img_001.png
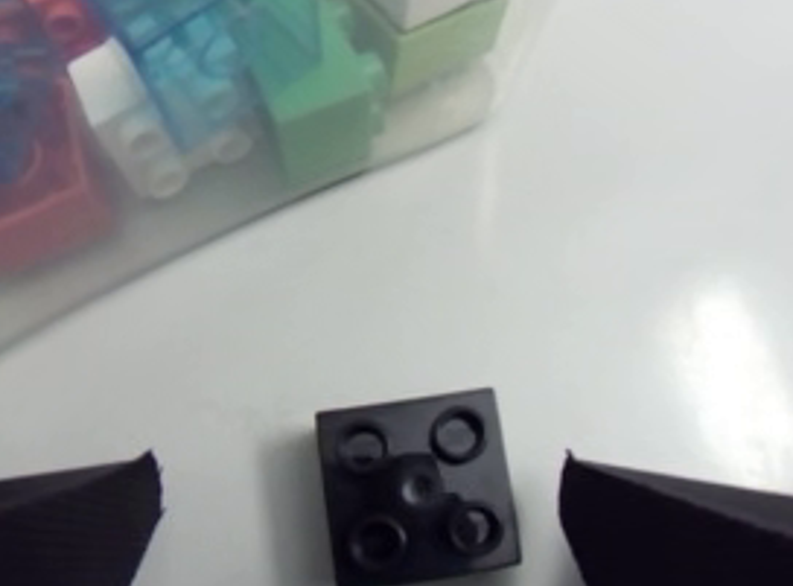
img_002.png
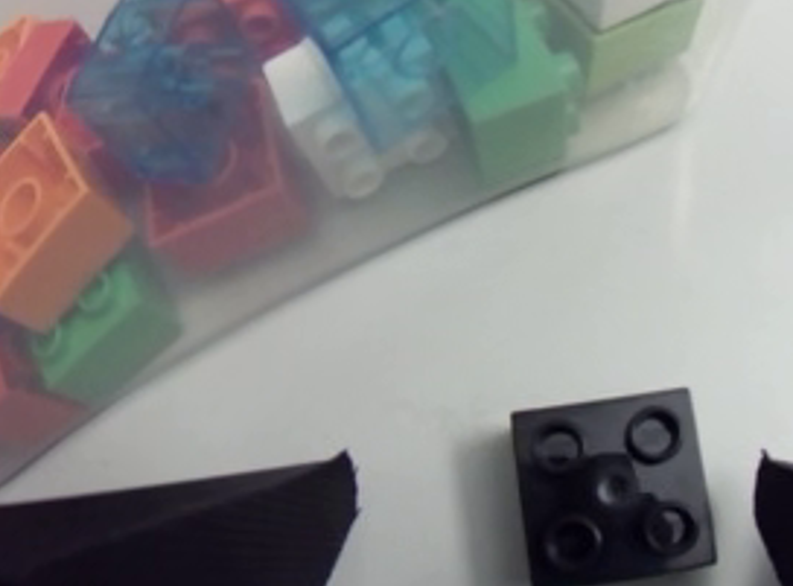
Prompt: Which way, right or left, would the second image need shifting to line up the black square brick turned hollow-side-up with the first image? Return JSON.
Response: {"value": "left"}

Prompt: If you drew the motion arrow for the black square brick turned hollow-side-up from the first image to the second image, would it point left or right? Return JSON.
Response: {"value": "right"}

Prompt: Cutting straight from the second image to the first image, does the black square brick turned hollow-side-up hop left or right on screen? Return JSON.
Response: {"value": "left"}

